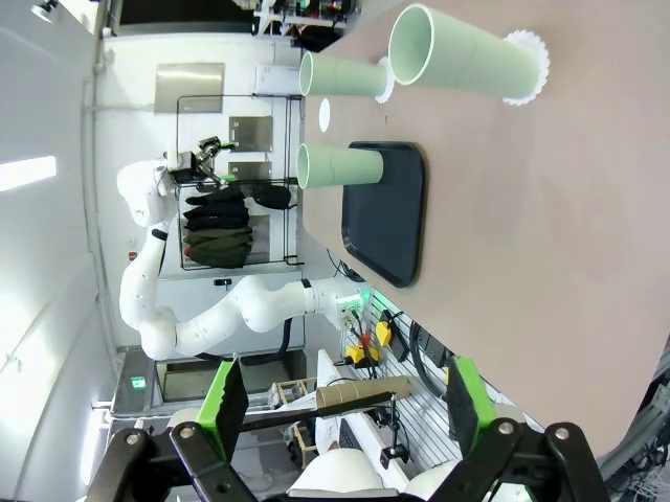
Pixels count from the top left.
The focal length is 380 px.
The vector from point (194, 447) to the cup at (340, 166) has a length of 25 inches.
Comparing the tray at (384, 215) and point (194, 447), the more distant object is the tray at (384, 215).
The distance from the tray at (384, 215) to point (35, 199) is 113 inches.
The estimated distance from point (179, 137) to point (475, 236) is 161 inches.
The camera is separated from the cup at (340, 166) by 27 inches.
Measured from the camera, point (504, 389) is 18 inches away.
